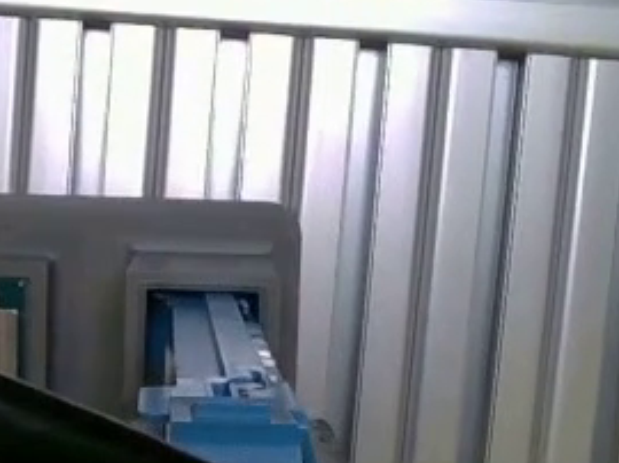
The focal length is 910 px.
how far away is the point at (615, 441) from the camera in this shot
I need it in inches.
Approx. 11.3 in.

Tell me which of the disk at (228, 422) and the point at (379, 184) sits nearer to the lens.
The disk at (228, 422).

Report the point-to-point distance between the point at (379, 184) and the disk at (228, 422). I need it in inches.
Approx. 6.3 in.

